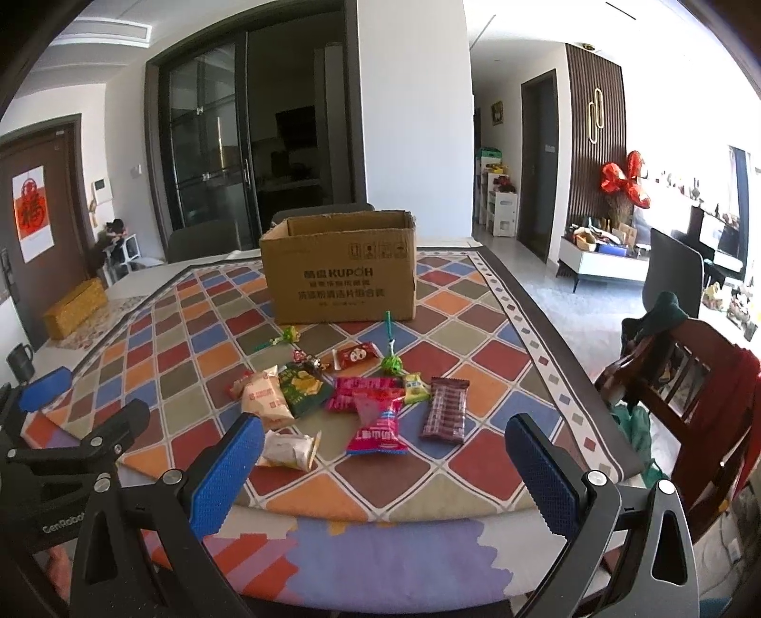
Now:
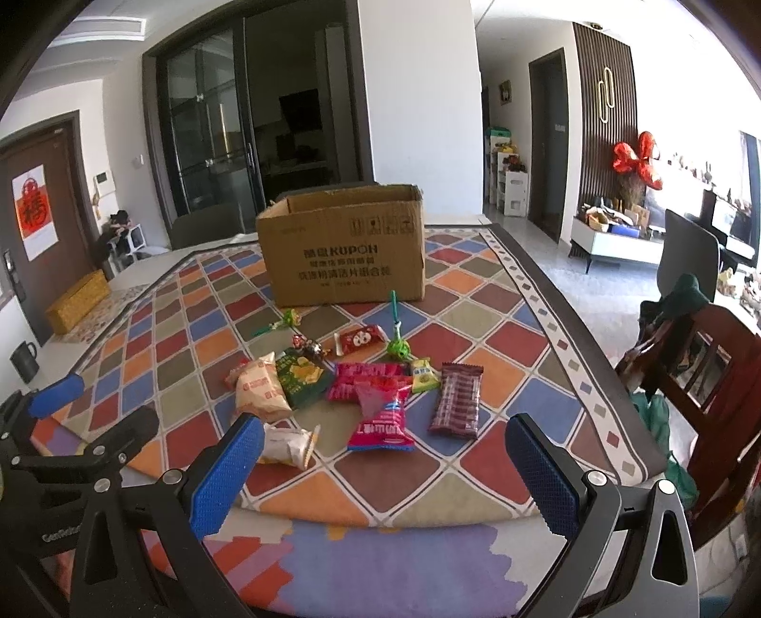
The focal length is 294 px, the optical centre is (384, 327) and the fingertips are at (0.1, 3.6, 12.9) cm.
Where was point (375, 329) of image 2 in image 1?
[370, 346]
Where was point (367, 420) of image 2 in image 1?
[365, 426]
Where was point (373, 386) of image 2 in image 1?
[369, 397]
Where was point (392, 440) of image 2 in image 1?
[387, 445]
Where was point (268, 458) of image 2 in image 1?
[273, 461]
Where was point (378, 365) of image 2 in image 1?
[374, 378]
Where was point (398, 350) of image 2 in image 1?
[391, 366]
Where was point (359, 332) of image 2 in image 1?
[355, 348]
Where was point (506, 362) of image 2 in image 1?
[490, 376]
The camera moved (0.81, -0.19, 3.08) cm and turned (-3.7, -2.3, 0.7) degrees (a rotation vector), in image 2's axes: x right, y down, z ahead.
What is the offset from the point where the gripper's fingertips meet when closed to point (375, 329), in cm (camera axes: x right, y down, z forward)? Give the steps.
Match in image 1: (370, 346)
Lens distortion: small
Without the rotation = (370, 346) rotated by (3.7, 2.3, -0.7) degrees = (382, 327)
Parallax in x = 382 − 375 = 7 px, too small to triangulate
Depth by eye ≈ 35.8 cm
Right of the camera = (x − centre x) × depth ÷ focal length = (375 − 384) × 35.8 ÷ 294 = -1.1 cm
Down from the camera = (y − centre y) × depth ÷ focal length = (329 − 327) × 35.8 ÷ 294 = 0.2 cm
Offset = (right, down, depth) − fingertips = (-1.1, 0.2, 35.8) − (0.1, 3.6, 12.9) = (-1.2, -3.4, 22.9) cm
Between the fingers? no
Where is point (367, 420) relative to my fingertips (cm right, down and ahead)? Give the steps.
Match in image 1: (365, 426)
Lens distortion: too large to triangulate
Depth by eye ≈ 23.8 cm
Right of the camera ≈ -1.4 cm
Down from the camera ≈ 7.8 cm
Offset = (right, down, depth) − fingertips = (-1.4, 7.8, 23.8) − (0.1, 3.6, 12.9) = (-1.5, 4.2, 10.9) cm
Between the fingers? no
